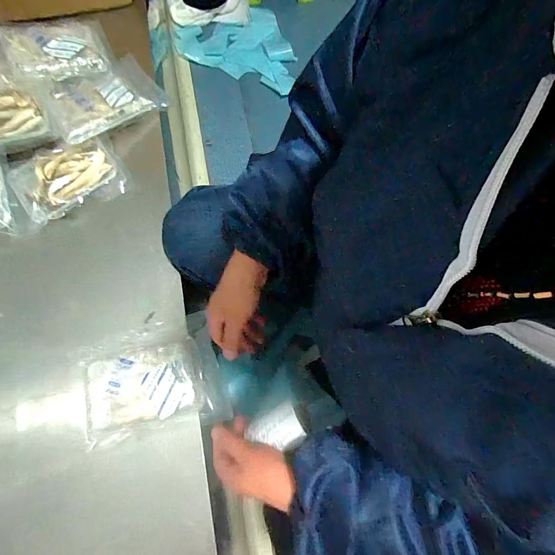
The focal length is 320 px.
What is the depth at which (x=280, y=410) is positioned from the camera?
1.341 ft

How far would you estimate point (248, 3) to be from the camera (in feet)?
3.715

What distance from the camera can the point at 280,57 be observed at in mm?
1098

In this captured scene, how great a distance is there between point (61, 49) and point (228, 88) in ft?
2.054

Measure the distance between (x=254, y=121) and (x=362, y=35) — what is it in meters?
0.904

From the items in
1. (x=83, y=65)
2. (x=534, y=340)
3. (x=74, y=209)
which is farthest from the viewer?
(x=83, y=65)

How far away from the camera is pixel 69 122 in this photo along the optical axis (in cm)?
54.5

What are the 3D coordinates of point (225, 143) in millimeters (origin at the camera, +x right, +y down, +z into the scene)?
(-179, -458, 1081)

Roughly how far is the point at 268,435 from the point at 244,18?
1.377m

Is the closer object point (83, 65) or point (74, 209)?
point (74, 209)

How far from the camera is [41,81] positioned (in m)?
0.580

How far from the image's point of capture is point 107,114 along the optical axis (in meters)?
0.560

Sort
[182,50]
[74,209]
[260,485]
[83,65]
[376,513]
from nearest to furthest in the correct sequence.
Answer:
[376,513], [260,485], [74,209], [83,65], [182,50]

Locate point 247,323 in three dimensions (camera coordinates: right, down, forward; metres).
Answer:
(-0.038, 0.059, 0.403)

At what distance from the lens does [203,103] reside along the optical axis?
1094 mm

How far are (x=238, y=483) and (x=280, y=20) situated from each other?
1.413 metres

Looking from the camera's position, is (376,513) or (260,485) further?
(260,485)

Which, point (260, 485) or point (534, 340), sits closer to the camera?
point (534, 340)

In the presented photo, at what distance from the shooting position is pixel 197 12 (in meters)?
1.116

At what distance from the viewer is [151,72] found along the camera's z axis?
3.676 feet

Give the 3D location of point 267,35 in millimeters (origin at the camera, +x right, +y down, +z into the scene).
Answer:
(-33, -841, 1096)

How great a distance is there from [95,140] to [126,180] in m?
0.091

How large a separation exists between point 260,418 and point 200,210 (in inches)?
11.54
